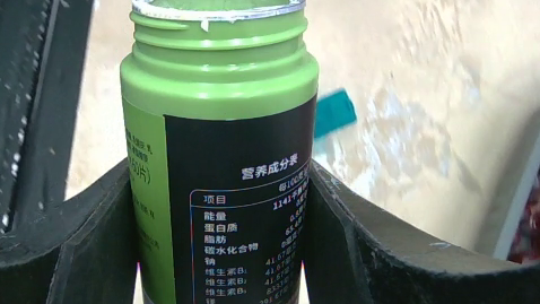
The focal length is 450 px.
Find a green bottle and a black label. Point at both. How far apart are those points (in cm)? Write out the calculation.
Green bottle: pixel (220, 71), depth: about 9.1 cm
Black label: pixel (237, 173), depth: about 9.8 cm
Difference in the image plane: about 2.2 cm
Depth difference = 9.8 - 9.1 = 0.7 cm
Distance = sqrt(difference in the image plane^2 + depth difference^2) = sqrt(2.2^2 + 0.7^2) = 2.3 cm
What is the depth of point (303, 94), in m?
0.100
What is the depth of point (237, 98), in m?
0.091
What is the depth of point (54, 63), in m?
0.390
